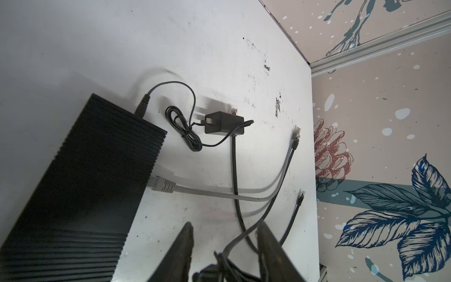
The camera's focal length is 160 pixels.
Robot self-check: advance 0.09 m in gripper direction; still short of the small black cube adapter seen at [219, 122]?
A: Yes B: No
A
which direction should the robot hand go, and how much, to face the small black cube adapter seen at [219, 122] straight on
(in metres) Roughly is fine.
0.00 m left, 0.01 m up
